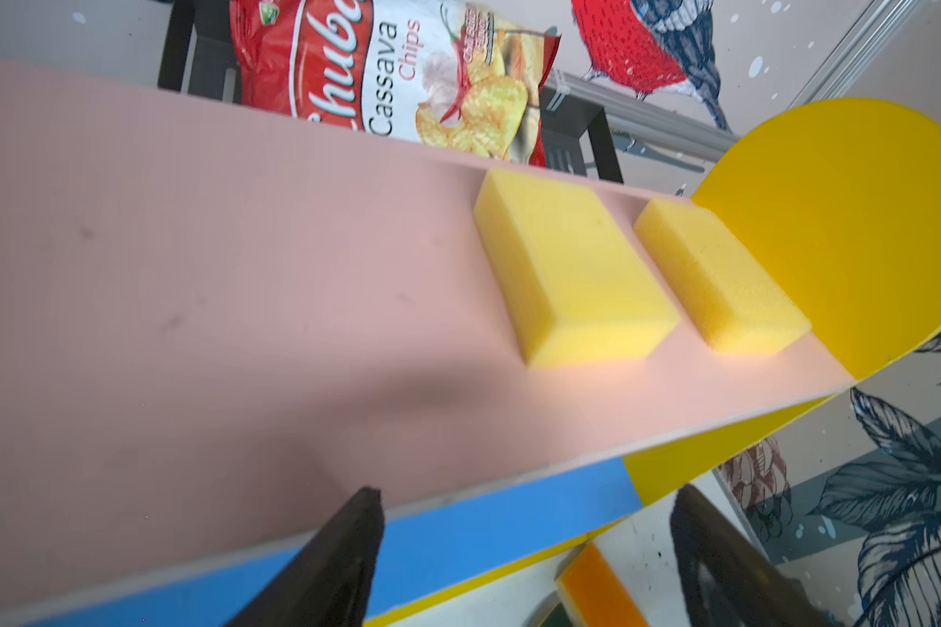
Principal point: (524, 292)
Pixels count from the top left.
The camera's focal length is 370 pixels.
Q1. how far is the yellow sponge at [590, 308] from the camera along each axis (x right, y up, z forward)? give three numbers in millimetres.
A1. 27, -8, 150

